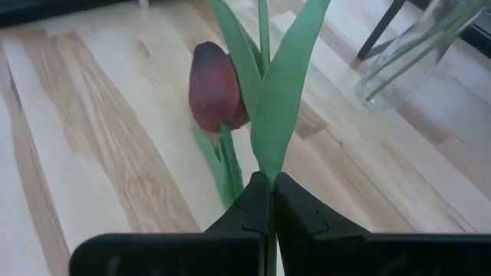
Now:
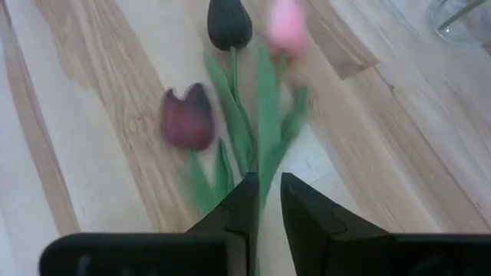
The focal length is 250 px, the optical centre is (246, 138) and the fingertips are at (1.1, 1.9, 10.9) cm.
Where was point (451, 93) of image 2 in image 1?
[382, 145]
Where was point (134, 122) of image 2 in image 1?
[134, 184]
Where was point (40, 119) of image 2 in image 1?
[44, 190]
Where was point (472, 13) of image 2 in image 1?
[386, 88]
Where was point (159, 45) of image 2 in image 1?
[154, 120]
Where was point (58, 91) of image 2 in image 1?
[63, 163]
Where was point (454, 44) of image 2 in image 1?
[378, 110]
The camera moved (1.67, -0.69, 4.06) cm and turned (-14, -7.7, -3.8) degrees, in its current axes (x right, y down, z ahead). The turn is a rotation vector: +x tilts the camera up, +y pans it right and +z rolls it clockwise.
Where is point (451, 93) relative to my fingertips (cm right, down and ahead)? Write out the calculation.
Match in image 1: (382, 145)
Lens distortion: small
Corrected for the turn = (382, 145) rotated by (14, 7.7, 3.8) degrees = (434, 92)
Disparity in x = 434 − 451 = -17 px
Pixels from centre = 434 − 246 = 188 px
Depth = (focal length × move right − pixels from centre × move ahead) / disparity = (250 × 1.67 − 188 × 4.06) / (-17) = (417.5 − 763.28) / (-17) = -345.78 / (-17) = 20.3 cm
Right of the camera ≈ 16.9 cm
Down from the camera ≈ -3.8 cm
Offset = (right, down, depth) − fingertips = (16.9, -3.8, 20.3) − (1.1, 1.9, 10.9) = (15.8, -5.7, 9.4) cm
Between the fingers? no
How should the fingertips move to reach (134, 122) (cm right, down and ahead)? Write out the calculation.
Match in image 1: (134, 184)
Lens distortion: small
Corrected for the turn = (134, 184) rotated by (14, 7.7, 3.8) degrees = (173, 116)
Disparity in x = 173 − 134 = 39 px
Pixels from centre = 173 − 246 = -73 px
Depth = (focal length × move right − pixels from centre × move ahead) / disparity = (250 × 1.67 − (-73) × 4.06) / 39 = (417.5 − (-296.38)) / 39 = 713.88 / 39 = 18.3 cm
Right of the camera = (x − centre x) × depth / focal length = (134 − 246) × 18.3 / 250 = -8.2 cm
Down from the camera = (y − centre y) × depth / focal length = (122 − 138) × 18.3 / 250 = -1.2 cm
Offset = (right, down, depth) − fingertips = (-8.2, -1.2, 18.3) − (1.1, 1.9, 10.9) = (-9.3, -3.1, 7.4) cm
Between the fingers? no
